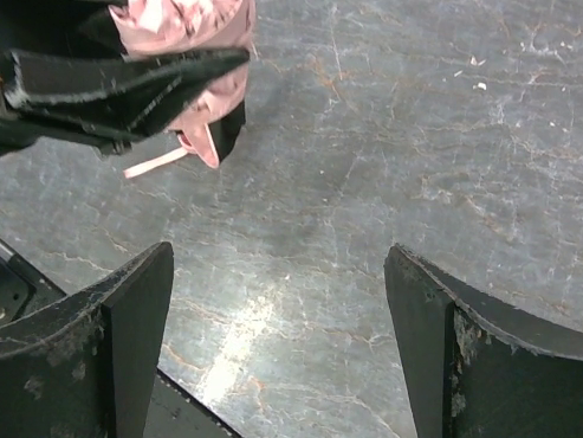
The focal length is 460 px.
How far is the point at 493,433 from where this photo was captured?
2.99 inches

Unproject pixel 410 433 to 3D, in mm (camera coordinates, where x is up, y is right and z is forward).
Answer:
(-156, 87, 343)

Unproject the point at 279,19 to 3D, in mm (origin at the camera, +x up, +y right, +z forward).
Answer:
(202, -12, 460)

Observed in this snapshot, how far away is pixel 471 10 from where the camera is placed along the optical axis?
0.41m

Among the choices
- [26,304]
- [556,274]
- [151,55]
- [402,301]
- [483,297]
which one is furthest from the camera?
[26,304]

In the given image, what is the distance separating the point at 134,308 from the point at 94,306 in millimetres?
18

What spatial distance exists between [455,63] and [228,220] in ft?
0.81

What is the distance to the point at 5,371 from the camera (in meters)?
0.06

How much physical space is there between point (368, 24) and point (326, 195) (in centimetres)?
17.4

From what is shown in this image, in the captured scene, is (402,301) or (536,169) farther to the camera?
(536,169)

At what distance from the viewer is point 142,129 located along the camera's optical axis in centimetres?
26.8

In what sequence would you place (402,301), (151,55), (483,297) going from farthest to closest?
(151,55)
(402,301)
(483,297)

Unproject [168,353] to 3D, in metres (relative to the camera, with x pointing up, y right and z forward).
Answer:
(-0.115, -0.106, 0.401)

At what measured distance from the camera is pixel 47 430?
7.2 centimetres

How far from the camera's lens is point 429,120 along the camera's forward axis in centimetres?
39.9

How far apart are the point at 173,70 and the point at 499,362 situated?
0.688 feet

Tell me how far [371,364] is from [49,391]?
1.041 feet

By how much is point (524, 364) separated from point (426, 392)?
0.05 m

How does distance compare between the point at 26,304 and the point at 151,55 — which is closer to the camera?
the point at 151,55

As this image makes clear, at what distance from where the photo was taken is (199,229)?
16.64 inches

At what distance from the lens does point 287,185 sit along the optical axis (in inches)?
16.29

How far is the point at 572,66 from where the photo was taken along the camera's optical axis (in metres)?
0.38
